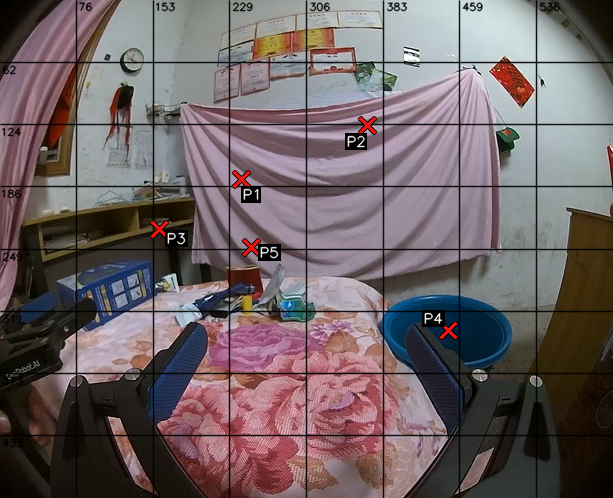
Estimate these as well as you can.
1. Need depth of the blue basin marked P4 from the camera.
I'd say 18.4 in.
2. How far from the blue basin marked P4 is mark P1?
About 47.7 in.
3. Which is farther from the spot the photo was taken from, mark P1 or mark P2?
I'd go with mark P1.
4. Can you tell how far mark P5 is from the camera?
I'd say 50.4 in.
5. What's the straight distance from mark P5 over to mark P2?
It comes to 36.0 in.
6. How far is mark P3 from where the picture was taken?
Maybe 41.3 in.
